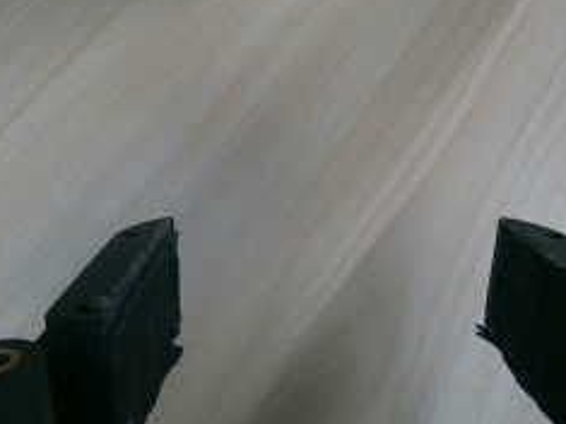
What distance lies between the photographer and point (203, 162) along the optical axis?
15.3cm

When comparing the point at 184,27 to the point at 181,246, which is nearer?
the point at 181,246

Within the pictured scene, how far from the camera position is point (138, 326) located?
7.8 centimetres

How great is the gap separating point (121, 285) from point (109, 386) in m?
0.014

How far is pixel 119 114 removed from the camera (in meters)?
0.157

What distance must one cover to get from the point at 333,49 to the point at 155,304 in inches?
4.46

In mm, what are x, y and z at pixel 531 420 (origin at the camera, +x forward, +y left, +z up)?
(133, -64, -54)

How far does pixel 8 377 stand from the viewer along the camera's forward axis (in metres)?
0.064

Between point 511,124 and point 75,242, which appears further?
point 511,124

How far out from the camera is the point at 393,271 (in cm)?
14.5

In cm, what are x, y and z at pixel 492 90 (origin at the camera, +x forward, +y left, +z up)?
(16.7, -6.7, 3.9)

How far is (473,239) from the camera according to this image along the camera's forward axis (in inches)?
5.87

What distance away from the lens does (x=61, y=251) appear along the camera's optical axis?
0.142 meters

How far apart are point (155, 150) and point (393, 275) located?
0.077 metres

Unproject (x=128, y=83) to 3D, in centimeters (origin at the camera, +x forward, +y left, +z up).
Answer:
(16.1, 4.7, 4.0)

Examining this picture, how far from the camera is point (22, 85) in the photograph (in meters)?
0.159

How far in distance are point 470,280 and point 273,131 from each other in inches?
2.82

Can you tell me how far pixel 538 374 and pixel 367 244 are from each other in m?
0.068

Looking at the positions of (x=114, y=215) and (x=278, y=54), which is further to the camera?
(x=278, y=54)

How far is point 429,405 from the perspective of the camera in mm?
133

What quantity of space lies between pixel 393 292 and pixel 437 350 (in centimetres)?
1.9
